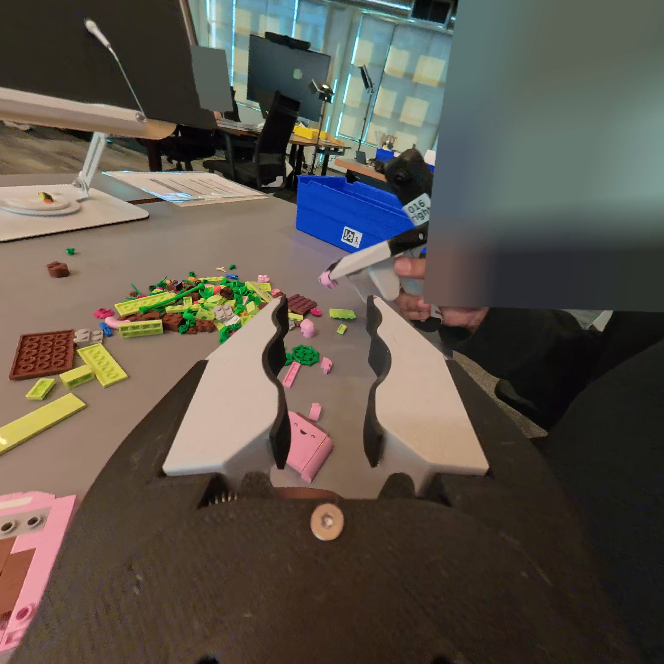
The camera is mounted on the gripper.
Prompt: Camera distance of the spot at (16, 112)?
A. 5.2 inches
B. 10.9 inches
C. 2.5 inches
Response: B

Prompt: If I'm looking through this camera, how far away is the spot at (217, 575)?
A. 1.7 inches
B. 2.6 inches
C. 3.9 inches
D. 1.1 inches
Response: A

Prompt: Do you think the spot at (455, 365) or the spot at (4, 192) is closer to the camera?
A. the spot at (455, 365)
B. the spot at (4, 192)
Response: A

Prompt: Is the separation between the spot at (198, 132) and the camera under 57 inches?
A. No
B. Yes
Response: A

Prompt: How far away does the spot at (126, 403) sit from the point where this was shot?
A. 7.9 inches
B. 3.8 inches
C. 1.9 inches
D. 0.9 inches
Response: A

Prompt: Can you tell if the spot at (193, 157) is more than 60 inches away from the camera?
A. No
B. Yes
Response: B

